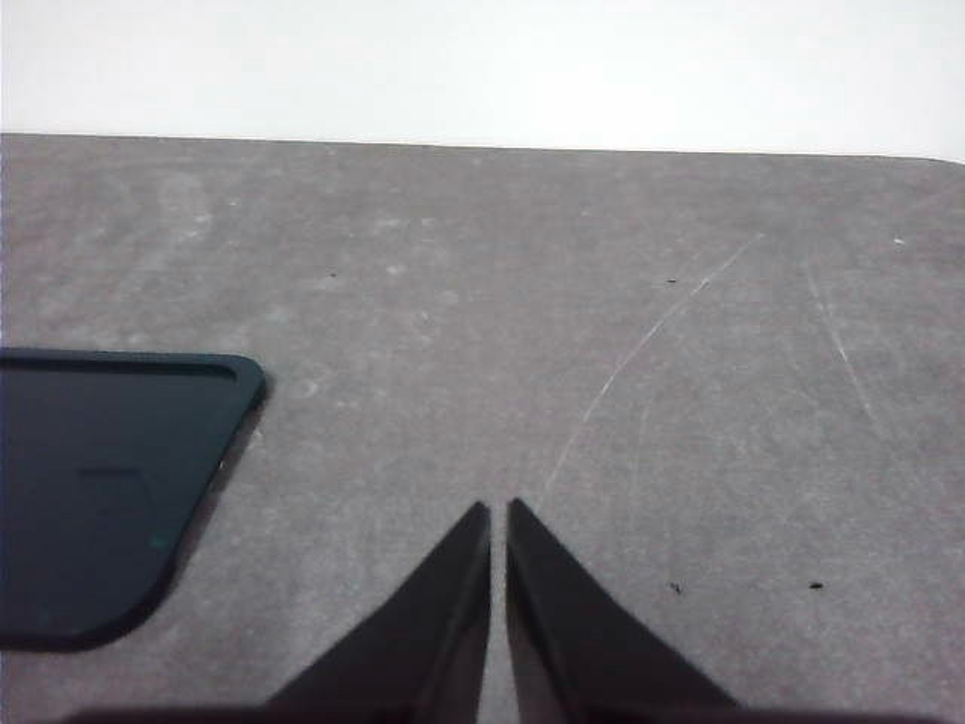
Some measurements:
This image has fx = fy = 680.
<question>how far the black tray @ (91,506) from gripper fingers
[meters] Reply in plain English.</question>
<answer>Estimated at 0.217m.</answer>
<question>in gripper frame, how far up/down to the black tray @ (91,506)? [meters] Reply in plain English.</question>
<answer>You'd move 0.078m down.</answer>
